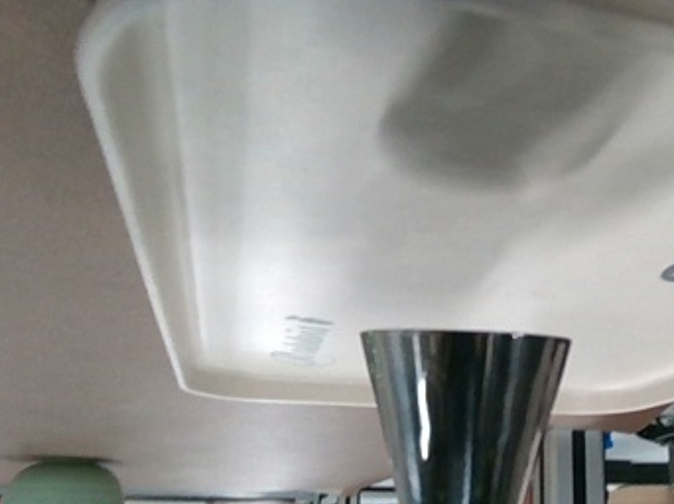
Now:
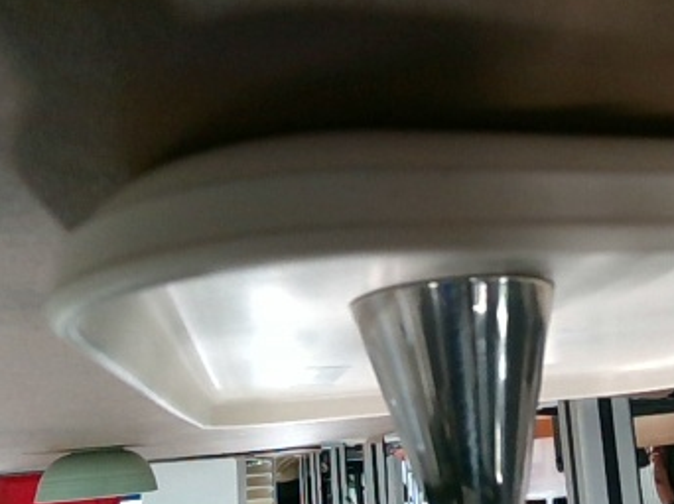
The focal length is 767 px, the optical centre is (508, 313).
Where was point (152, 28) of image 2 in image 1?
out of view
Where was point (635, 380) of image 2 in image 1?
[607, 400]
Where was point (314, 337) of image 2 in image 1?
[300, 255]
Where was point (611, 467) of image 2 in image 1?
[580, 502]
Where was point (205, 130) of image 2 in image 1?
out of view
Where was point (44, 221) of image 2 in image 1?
[82, 18]
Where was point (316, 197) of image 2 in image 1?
out of view
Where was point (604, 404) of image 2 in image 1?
[578, 439]
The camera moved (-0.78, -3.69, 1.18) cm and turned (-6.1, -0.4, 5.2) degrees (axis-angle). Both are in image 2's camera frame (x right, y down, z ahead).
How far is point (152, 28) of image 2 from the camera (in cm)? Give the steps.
Same point in image 1: out of view, so can't triangulate
Depth ~ 5.6 cm
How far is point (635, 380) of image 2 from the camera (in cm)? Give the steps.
Same point in image 1: (607, 400)
Lens distortion: small
Without the rotation = (607, 400) rotated by (6.1, 0.4, -5.2) degrees = (616, 309)
Parallax in y = 309 - 380 = -71 px
Pixels from centre = 309 - 313 = -4 px
Depth = (focal length * move down - pixels from centre * move ahead) / parallax = (767 * (-3.69) - (-4) * 1.18) / (-71) = (-2830.23 - (-4.72)) / (-71) = -2825.51 / (-71) = 39.8 cm
